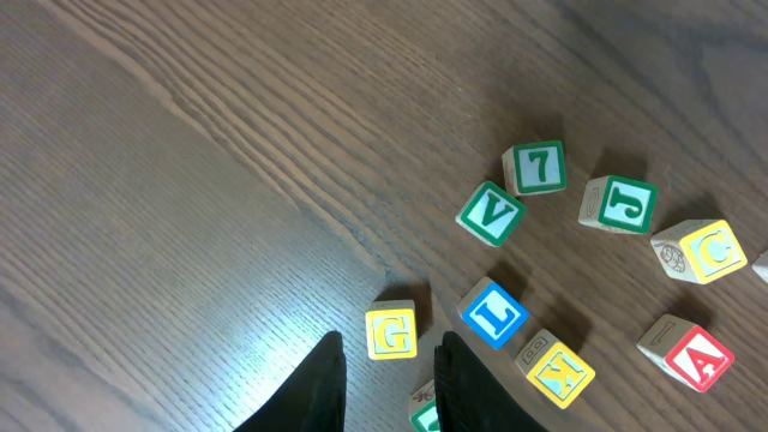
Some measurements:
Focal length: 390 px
To be in line with the yellow block at pixel x=711, y=245, the fingertips should slide 19.1 centimeters to the right.
Measured left/right from the fingertips, the green-lettered cube at pixel x=492, y=214 sits 6.5 centimeters to the right.
Lining my fingers up with the yellow-faced cube at pixel x=390, y=316 takes a sideways move of 0.3 centimeters to the right.
The approach-axis offset between the TCP and the green-lettered cube at pixel x=492, y=214 is 14.3 centimeters.
